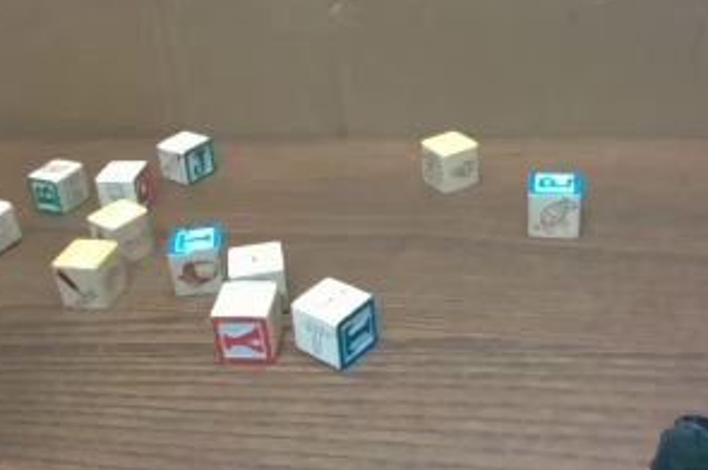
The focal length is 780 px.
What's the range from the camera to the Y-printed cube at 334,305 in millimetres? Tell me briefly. The depth of the Y-printed cube at 334,305 is 387 mm.
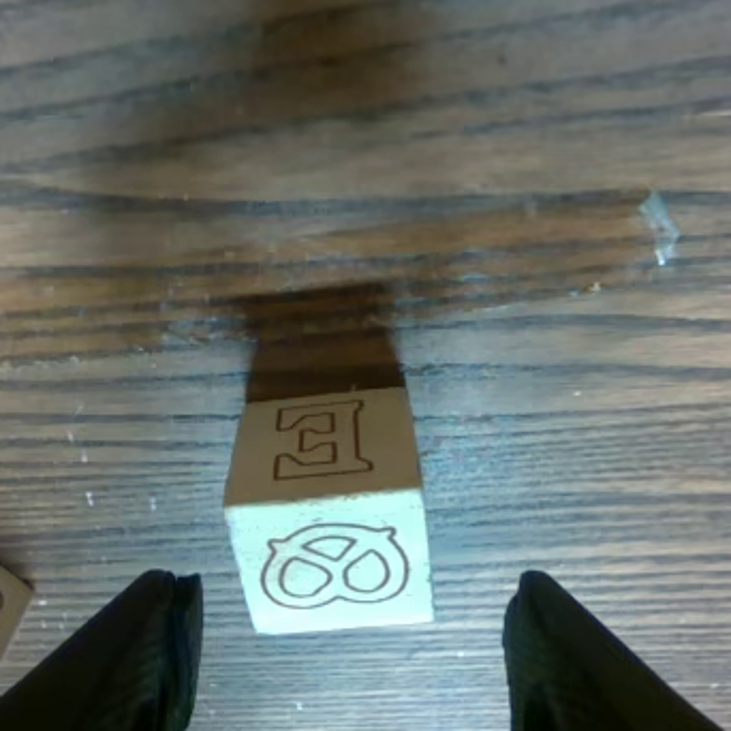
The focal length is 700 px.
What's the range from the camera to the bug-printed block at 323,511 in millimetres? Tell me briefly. The depth of the bug-printed block at 323,511 is 104 mm.
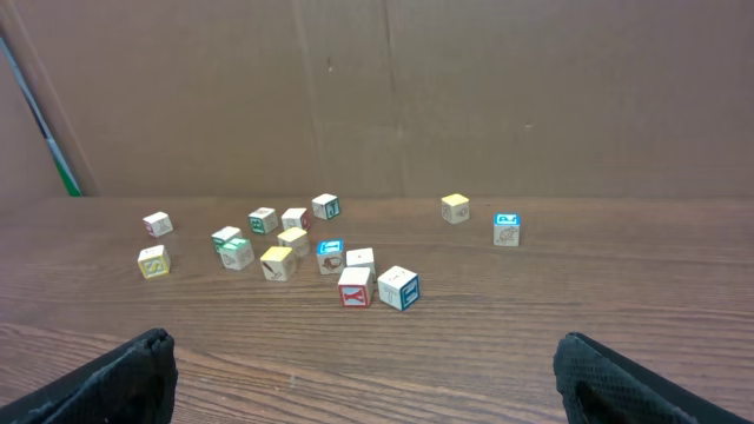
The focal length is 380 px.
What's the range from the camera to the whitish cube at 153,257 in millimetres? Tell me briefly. The depth of the whitish cube at 153,257 is 503 mm.
